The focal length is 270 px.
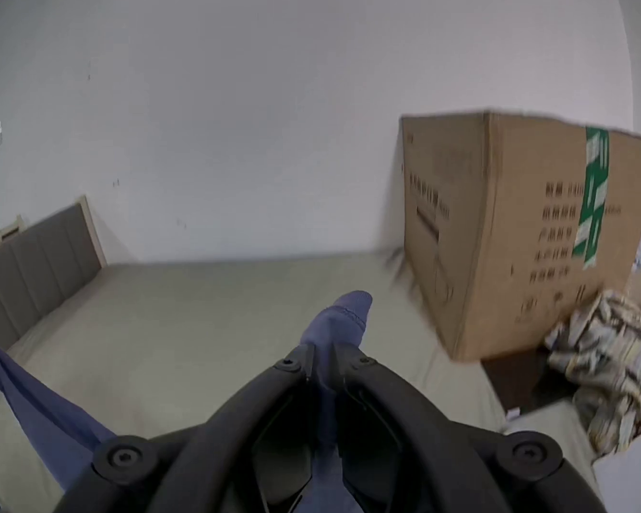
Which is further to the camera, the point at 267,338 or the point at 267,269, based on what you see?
the point at 267,269

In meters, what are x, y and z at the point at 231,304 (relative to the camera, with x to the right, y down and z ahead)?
(-0.276, 0.152, 0.822)

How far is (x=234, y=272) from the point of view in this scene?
1.013 m

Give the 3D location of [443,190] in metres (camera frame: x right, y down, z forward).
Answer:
(0.273, -0.142, 0.554)

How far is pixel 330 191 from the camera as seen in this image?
0.985 m

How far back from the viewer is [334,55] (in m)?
0.757

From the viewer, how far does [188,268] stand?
3.537ft

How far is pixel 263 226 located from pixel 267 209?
73 mm

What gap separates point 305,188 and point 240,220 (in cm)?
29.8

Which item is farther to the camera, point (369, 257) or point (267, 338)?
point (369, 257)

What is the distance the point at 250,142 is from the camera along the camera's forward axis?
0.917m

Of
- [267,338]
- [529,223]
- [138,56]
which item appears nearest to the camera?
[529,223]

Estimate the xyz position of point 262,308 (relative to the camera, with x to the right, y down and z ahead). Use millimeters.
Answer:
(-172, 156, 789)

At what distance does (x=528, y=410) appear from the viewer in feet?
1.206

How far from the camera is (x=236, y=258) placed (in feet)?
3.726

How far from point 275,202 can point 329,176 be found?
22.9 centimetres

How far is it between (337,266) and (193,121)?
30.82 inches

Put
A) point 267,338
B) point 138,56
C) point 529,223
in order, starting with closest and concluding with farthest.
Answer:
1. point 529,223
2. point 267,338
3. point 138,56

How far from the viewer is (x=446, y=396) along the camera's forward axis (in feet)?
1.495

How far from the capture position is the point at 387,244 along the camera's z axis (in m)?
1.068

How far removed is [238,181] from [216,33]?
588 millimetres

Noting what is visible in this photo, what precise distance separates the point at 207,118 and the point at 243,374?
876mm

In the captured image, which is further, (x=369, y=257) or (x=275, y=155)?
(x=369, y=257)
